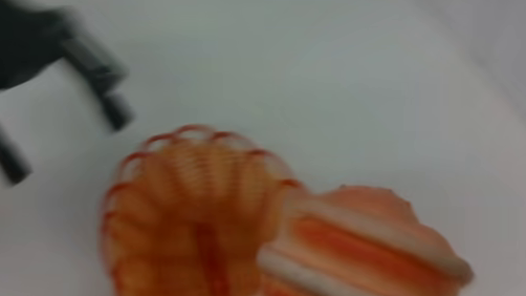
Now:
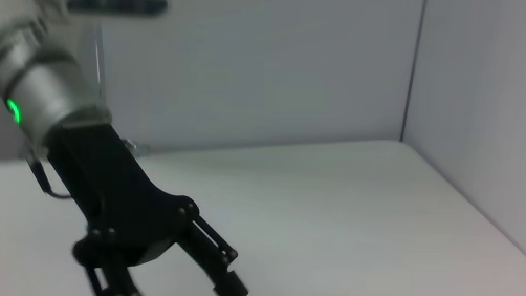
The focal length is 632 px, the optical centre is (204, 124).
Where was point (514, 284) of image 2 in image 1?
[418, 27]
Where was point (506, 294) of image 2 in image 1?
[408, 37]
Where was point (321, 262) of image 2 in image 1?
[235, 17]
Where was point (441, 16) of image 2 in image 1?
out of view
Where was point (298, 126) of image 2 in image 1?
out of view
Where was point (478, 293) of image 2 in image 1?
[381, 38]
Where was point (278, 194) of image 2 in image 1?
out of view
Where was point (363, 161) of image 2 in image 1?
out of view
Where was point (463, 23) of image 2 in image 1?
out of view
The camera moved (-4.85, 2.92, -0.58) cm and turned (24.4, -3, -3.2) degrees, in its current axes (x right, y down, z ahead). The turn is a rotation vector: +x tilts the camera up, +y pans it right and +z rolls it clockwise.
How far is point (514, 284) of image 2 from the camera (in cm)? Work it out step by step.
Match in image 1: (418, 27)
Lens distortion: small
Without the rotation = (418, 27) rotated by (-24.4, 3, 3.2) degrees = (461, 316)
Shift in x = 461 - 514 = -53 px
Pixels from centre = 461 - 204 = 257 px
Depth = (focal length * move right - pixels from centre * move ahead) / shift = (632 * (-4.85) - 257 * (-0.58)) / (-53) = (-3065.2 - (-149.06)) / (-53) = -2916.14 / (-53) = 55.0 cm
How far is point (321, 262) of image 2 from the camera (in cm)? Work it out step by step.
Match in image 1: (235, 17)
Lens distortion: small
Without the rotation = (235, 17) rotated by (-24.4, 3, 3.2) degrees = (268, 294)
Shift in x = 268 - 321 = -53 px
Pixels from centre = 268 - 204 = 64 px
Depth = (focal length * move right - pixels from centre * move ahead) / shift = (632 * (-4.85) - 64 * (-0.58)) / (-53) = (-3065.2 - (-37.12)) / (-53) = -3028.08 / (-53) = 57.1 cm
